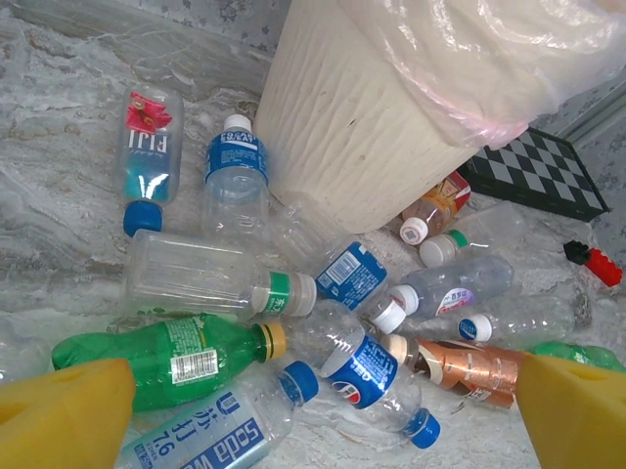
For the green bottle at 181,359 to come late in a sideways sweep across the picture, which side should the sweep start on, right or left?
Right
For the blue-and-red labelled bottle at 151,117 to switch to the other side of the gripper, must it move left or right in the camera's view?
Right
